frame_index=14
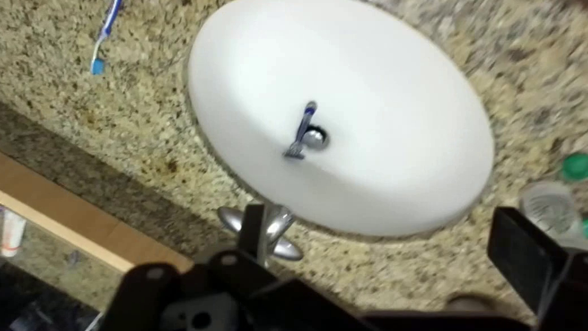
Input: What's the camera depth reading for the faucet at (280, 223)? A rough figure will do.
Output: Approximately 55 cm.
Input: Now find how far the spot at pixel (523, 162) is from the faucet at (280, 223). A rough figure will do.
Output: About 30 cm, straight-line.
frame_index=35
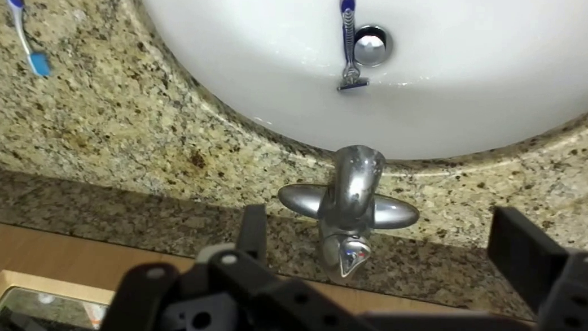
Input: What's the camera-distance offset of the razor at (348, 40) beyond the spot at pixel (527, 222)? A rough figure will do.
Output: The razor at (348, 40) sits 20 cm further back.
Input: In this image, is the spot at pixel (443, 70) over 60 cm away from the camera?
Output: nope
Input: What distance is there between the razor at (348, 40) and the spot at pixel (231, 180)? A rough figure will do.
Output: approx 22 cm
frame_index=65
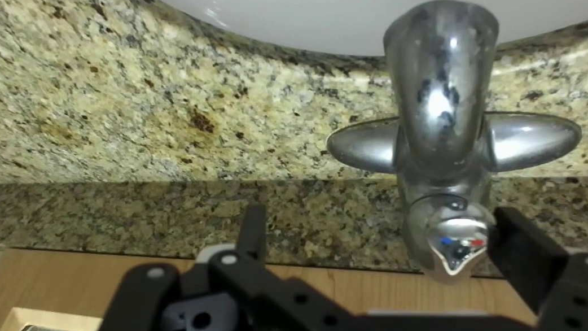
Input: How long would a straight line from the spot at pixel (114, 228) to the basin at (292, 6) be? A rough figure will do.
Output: It comes to 27 cm.
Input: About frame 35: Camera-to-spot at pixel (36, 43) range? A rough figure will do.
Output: Somewhere near 40 cm.
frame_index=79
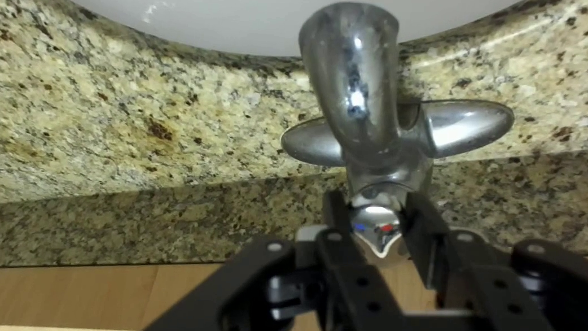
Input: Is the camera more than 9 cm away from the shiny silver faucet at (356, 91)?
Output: yep
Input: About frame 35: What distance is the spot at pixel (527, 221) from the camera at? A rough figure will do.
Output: Around 14 cm.
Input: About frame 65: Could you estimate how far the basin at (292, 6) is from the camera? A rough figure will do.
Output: The camera is 24 cm from the basin at (292, 6).
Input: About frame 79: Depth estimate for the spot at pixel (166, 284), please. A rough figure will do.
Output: 34 cm.
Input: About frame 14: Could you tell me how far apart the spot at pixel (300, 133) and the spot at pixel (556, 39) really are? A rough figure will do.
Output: 30 cm
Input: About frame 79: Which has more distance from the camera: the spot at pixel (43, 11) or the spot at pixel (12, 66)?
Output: The spot at pixel (12, 66) is deeper.
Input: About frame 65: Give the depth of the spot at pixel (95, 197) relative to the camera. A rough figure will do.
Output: Its depth is about 43 cm.
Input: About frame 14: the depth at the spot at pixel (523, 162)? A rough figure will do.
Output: It's about 47 cm away.
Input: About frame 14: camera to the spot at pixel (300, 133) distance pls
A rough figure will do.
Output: Around 55 cm.
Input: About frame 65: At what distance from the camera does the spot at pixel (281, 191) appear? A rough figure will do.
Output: 35 cm from the camera.
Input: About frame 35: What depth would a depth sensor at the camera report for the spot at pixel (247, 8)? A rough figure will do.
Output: Estimated at 34 cm.
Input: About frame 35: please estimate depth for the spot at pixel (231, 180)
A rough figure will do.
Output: 48 cm from the camera.
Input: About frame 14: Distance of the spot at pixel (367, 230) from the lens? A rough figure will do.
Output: The spot at pixel (367, 230) sits about 63 cm away.
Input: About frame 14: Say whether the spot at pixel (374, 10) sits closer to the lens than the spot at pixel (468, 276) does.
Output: yep
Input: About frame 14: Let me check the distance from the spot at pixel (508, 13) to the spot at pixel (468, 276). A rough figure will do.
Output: It comes to 38 cm.
